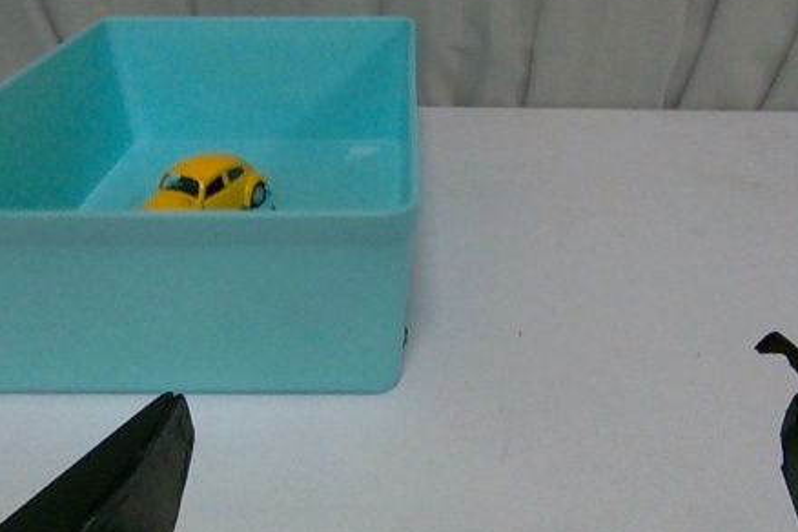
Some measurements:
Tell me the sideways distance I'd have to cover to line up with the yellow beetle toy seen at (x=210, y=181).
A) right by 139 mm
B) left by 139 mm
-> B) left by 139 mm
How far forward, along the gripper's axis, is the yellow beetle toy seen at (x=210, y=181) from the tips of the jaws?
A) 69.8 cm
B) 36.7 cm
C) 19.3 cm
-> B) 36.7 cm
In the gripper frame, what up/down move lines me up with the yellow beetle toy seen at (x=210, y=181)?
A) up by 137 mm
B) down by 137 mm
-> B) down by 137 mm
